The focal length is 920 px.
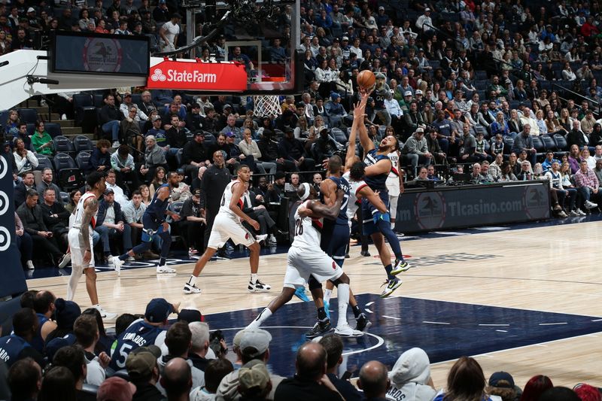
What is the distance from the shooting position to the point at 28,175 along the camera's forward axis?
15.7 m

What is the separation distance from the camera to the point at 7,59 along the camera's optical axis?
9492mm

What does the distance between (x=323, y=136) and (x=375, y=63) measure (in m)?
5.38

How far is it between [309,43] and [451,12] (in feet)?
29.5

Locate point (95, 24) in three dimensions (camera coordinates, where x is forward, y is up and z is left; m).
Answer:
(20.06, 3.82, 4.45)

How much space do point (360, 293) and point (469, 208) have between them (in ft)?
31.0

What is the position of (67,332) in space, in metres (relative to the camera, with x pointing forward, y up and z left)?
(7.23, -1.04, 1.83)

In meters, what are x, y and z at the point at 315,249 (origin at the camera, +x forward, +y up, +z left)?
(9.49, -0.50, -0.15)

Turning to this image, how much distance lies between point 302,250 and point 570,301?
3.98 m

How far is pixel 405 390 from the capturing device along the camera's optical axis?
5637mm

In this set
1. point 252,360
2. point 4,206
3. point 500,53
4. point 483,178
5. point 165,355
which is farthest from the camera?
point 500,53

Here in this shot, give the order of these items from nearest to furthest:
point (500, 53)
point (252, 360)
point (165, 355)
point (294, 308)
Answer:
1. point (252, 360)
2. point (165, 355)
3. point (294, 308)
4. point (500, 53)

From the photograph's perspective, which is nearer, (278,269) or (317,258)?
(317,258)

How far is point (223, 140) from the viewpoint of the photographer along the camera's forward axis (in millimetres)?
19016

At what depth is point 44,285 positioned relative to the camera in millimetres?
13602

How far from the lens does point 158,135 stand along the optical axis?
1872cm

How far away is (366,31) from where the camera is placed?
26984mm

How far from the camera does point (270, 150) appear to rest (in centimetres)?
2022

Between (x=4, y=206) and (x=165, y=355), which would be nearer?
(x=165, y=355)

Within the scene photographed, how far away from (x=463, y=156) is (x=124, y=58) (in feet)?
49.1

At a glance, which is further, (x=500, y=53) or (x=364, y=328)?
(x=500, y=53)

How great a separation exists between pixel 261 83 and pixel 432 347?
613 centimetres

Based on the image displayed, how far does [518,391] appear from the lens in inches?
215
